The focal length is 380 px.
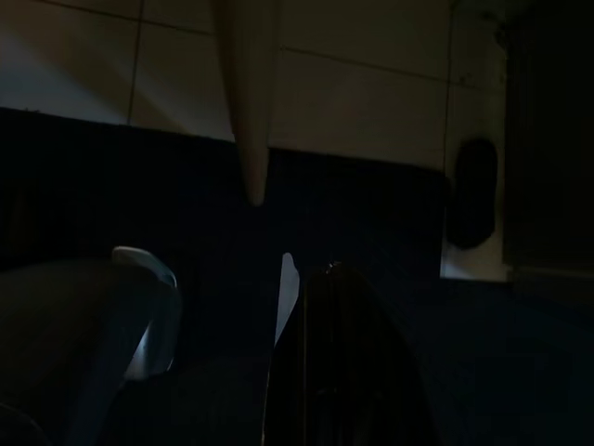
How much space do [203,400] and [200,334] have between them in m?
0.105

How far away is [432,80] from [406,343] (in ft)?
2.296

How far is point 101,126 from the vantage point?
57.1 cm

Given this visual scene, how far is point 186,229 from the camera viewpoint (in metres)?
0.581

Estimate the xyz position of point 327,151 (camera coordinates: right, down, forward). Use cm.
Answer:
(4.6, -11.8, 63.6)

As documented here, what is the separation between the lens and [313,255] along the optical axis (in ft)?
2.041

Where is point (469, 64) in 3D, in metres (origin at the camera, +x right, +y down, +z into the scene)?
(0.315, -0.293, 0.698)

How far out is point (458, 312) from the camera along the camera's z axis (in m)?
0.672

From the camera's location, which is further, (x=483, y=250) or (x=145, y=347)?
(x=483, y=250)

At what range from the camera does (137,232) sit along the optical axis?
22.28 inches

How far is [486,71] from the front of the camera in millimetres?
706

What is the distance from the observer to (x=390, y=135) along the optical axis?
660 mm

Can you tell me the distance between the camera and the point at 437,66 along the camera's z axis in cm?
68.4

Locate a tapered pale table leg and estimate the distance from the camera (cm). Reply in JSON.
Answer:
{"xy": [250, 93], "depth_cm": 29.3}

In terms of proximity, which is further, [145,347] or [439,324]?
[439,324]

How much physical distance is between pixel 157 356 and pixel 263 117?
8.77 inches

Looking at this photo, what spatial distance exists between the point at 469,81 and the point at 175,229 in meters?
0.587
